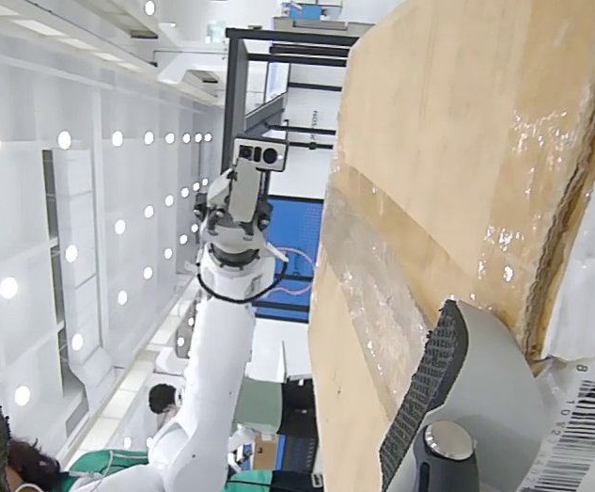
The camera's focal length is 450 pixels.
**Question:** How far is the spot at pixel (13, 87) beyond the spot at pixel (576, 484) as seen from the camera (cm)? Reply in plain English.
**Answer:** By about 430 cm.

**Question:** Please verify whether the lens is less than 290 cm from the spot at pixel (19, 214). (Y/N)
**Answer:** N.

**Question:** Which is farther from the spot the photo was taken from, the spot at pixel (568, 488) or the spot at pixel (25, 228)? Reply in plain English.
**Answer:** The spot at pixel (25, 228) is deeper.

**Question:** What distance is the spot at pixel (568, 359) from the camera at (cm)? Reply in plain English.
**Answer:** Roughly 11 cm from the viewpoint.

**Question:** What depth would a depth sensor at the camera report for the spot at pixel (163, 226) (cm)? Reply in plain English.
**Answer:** The depth is 687 cm.

